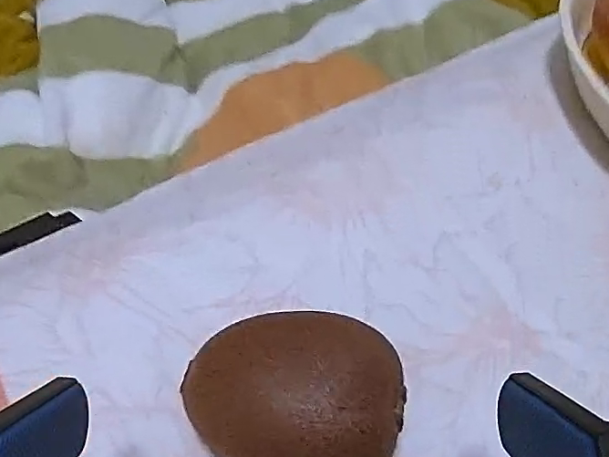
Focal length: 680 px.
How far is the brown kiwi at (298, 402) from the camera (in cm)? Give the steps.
Actual span ≈ 6.2 cm
Endpoints: (180, 387), (403, 417)
Apparent span = √((403 − 180)² + (417 − 387)²) = 225 px
Distance = focal length × actual span / apparent span = 680 × 6.2 / 225 = 18.7 cm
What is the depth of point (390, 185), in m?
0.269
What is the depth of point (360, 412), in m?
0.175
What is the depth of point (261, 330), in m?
0.187
